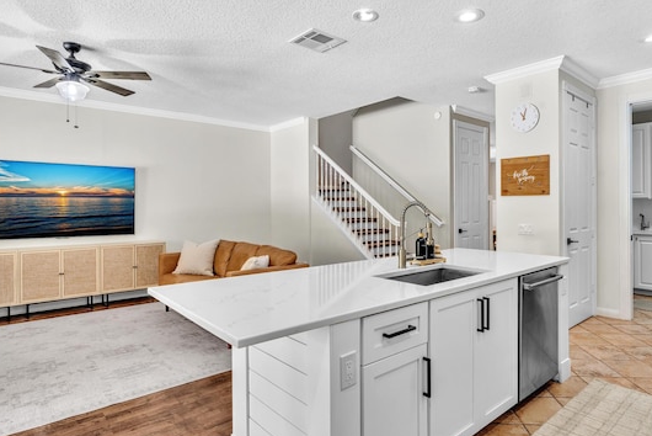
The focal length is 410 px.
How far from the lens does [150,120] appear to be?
19.6ft

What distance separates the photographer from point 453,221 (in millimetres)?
5660

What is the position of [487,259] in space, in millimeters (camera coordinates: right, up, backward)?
(1101, -279, -2741)

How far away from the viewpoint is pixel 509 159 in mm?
4005

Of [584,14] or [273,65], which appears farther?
[273,65]

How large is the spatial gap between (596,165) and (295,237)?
4.23m

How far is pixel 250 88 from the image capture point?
477 centimetres

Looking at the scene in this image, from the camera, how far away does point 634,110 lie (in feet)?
17.1

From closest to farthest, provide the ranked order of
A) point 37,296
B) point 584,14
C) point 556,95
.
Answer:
point 584,14
point 556,95
point 37,296

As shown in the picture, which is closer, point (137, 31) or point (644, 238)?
point (137, 31)

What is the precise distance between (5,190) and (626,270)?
6.91 metres

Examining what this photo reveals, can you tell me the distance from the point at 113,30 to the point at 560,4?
3.22m

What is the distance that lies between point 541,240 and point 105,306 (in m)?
5.25

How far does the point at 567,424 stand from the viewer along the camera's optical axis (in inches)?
86.5

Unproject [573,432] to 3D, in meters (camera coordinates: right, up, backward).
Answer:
(1.31, -1.13, -2.12)

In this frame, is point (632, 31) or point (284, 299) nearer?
point (284, 299)

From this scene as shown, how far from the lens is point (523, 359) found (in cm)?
236

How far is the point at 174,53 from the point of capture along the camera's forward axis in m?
3.71

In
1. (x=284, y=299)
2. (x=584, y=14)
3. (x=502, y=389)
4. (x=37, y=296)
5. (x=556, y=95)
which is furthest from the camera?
(x=37, y=296)

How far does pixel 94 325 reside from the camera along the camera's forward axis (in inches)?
180

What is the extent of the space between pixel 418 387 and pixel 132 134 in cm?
545

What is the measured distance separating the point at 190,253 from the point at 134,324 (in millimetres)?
1013

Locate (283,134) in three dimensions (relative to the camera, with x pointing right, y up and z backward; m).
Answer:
(-0.69, 1.38, -6.87)
